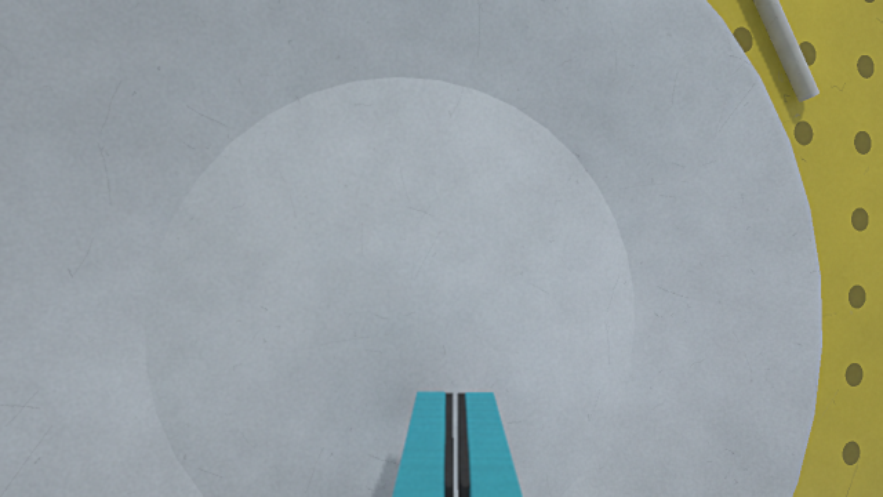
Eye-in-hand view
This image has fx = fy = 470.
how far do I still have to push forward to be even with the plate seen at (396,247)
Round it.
2 cm
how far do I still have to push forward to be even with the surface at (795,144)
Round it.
7 cm
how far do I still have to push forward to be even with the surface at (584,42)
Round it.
4 cm
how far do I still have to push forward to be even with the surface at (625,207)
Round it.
4 cm
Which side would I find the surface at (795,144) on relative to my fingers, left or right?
right
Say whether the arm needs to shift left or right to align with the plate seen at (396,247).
left
